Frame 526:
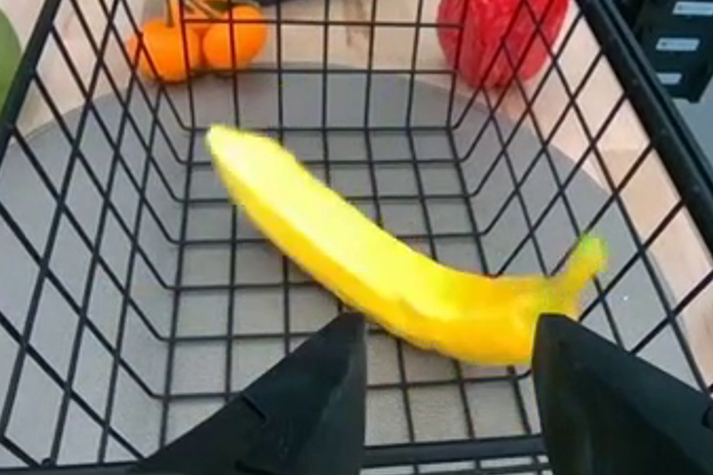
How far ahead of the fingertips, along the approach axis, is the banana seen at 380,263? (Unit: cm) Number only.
18
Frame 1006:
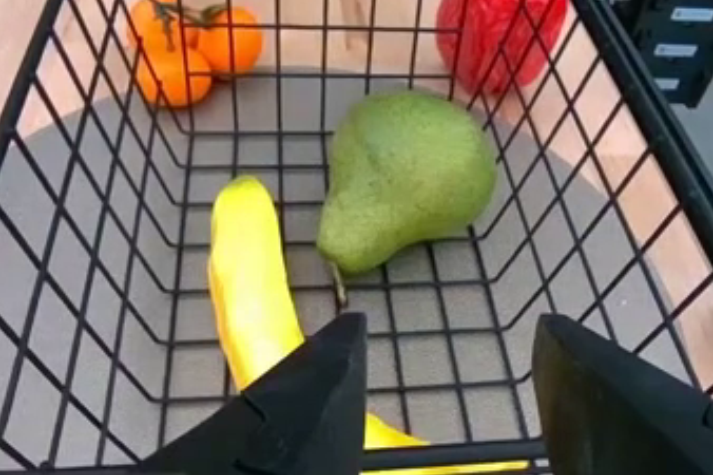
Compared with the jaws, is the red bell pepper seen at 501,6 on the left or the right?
right
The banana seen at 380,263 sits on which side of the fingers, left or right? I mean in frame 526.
left
